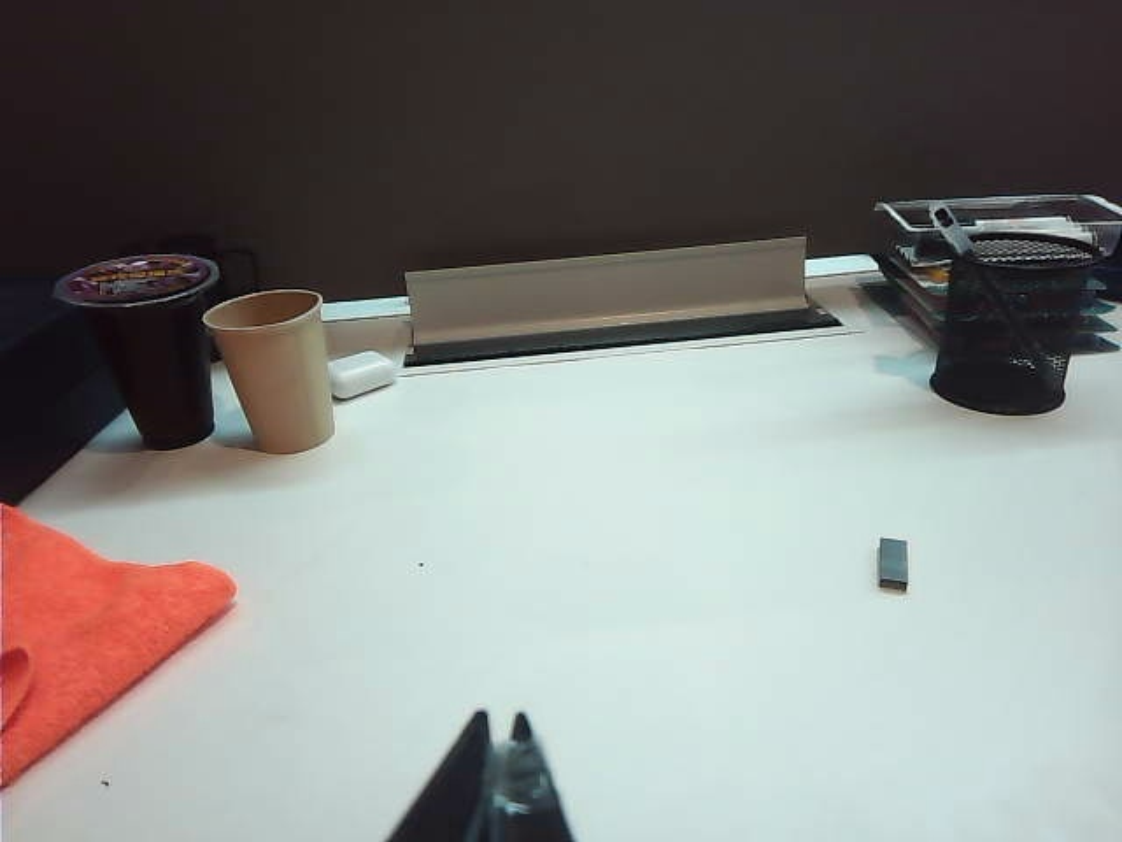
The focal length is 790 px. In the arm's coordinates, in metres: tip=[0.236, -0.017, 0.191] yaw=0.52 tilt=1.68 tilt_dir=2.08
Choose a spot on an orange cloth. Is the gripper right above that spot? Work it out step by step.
Orange cloth: at (79, 621)
Going straight down, the gripper lands: below the image
Offset right in the image ≈ -0.241 m
Offset up in the image ≈ 0.238 m
Image right, in the arm's axes = (cos(yaw), sin(yaw)) = (cos(0.52), sin(0.52)) = (0.868, 0.497)
Image up, in the arm's axes = (-sin(yaw), cos(yaw)) = (-0.497, 0.868)
Move = offset right × image right + offset up × image up = -0.241 × (0.868, 0.497) + 0.238 × (-0.497, 0.868) = (-0.327, 0.087) m
New position = tip + move = (0.236, -0.017) + (-0.327, 0.087) = (-0.091, 0.070) m
Length of the move = √((-0.327)² + 0.087²) = 0.338 m
Lined up (within 0.02 m)? 0.338 ≥ 0.02, so no
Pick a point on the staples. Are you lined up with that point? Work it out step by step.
Staples: at (894, 565)
Going straight down, the gripper lands: below the image
Offset right in the image ≈ 0.146 m
Offset up in the image ≈ 0.255 m
Image right, in the arm's axes = (cos(yaw), sin(yaw)) = (cos(0.52), sin(0.52)) = (0.868, 0.497)
Image up, in the arm's axes = (-sin(yaw), cos(yaw)) = (-0.497, 0.868)
Move = offset right × image right + offset up × image up = 0.146 × (0.868, 0.497) + 0.255 × (-0.497, 0.868) = (0.000, 0.294) m
New position = tip + move = (0.236, -0.017) + (0.000, 0.294) = (0.236, 0.277) m
Length of the move = √(0.000² + 0.294²) = 0.294 m
Lined up (within 0.02 m)? 0.294 ≥ 0.02, so no
